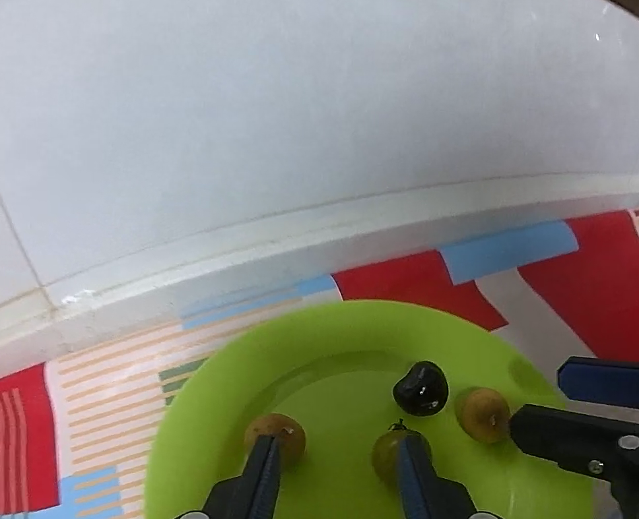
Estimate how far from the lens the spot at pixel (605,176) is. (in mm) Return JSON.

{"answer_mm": 367}

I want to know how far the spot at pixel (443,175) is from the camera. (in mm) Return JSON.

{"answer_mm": 295}

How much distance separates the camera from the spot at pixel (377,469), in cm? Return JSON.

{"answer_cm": 16.1}

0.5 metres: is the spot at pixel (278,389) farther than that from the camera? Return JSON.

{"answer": false}

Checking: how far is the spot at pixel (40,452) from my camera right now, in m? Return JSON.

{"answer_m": 0.182}

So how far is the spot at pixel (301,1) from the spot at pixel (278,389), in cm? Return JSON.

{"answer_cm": 21.5}

